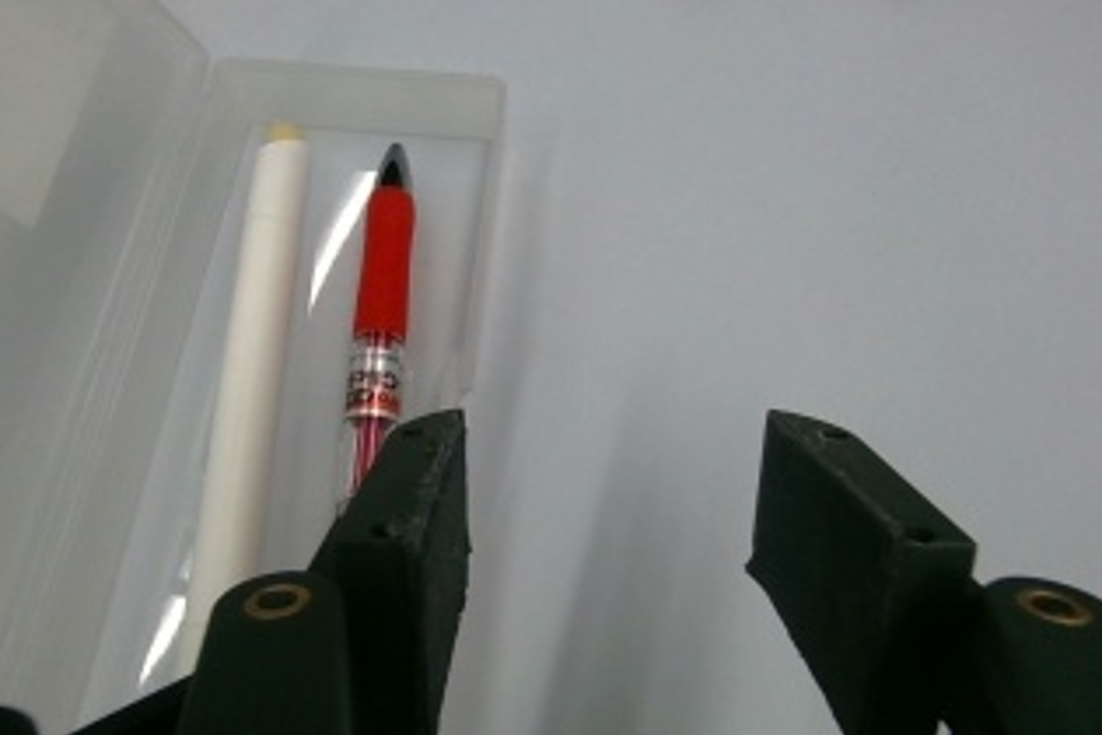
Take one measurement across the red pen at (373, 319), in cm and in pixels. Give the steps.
Actual size ≈ 1.2 cm
Endpoints: (353, 318), (409, 323)
Apparent size = √((409 - 353)² + (323 - 318)²) = 56 px
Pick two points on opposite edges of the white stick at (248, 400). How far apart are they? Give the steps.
Actual size ≈ 1.1 cm
Endpoints: (219, 396), (274, 404)
Apparent size = √((274 - 219)² + (404 - 396)²) = 56 px
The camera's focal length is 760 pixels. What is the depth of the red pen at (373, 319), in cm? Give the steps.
Distance from the camera = focal length × actual size / apparent size = 760 × 1.2 / 56 = 16.3 cm
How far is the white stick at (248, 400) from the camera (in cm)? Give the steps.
Distance from the camera = focal length × actual size / apparent size = 760 × 1.1 / 56 = 14.9 cm
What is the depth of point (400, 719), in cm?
7.8
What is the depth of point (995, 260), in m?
0.187
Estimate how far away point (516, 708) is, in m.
0.149
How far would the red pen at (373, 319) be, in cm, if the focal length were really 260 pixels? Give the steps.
Distance from the camera = focal length × actual size / apparent size = 260 × 1.2 / 56 = 5.6 cm
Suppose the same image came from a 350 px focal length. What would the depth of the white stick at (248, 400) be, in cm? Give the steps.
Distance from the camera = focal length × actual size / apparent size = 350 × 1.1 / 56 = 6.9 cm
